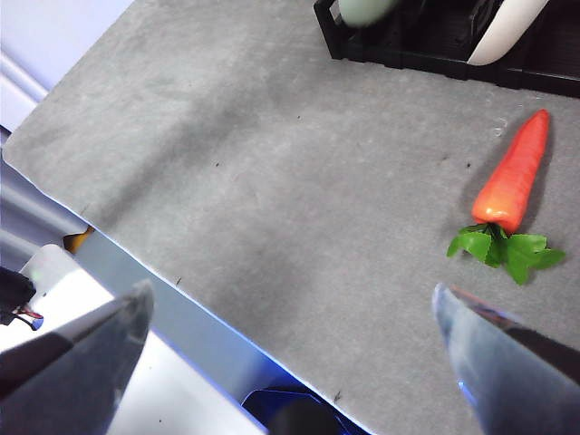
<question>Sideways move to line up with the orange carrot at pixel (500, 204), please. [centimeters] Tell me briefly.</question>
<answer>Close to 16.5 centimeters to the right.</answer>
<question>find the forward offset of the orange carrot from the fingertips along the gripper's axis
[centimeters] Tell me briefly.</question>
<answer>Roughly 19.8 centimeters ahead of the tips.</answer>
